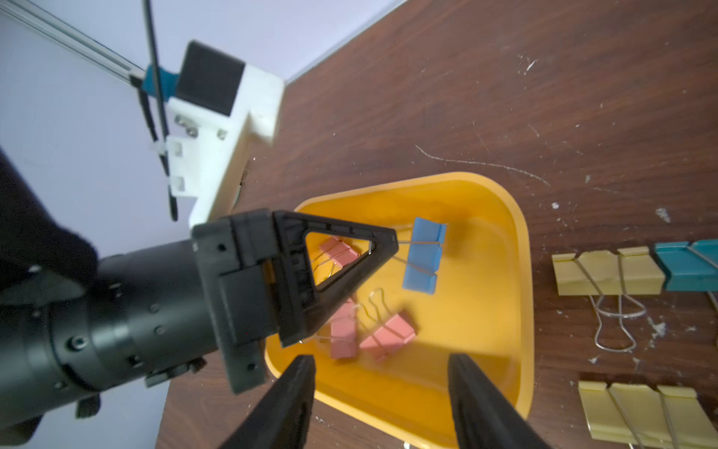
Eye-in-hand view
(1) How far are you from the pink clip at pixel x=395, y=332? Measure from the fingertips. Tell me briefly.
Solution: 14.6 centimeters away.
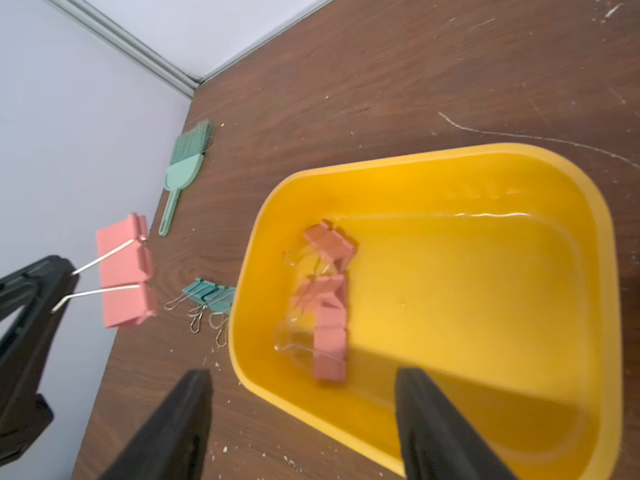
(2) How far are you from the pink clip at pixel x=335, y=249? Measure from the fingertips. Tell me briefly.
Solution: 22.6 centimeters away.
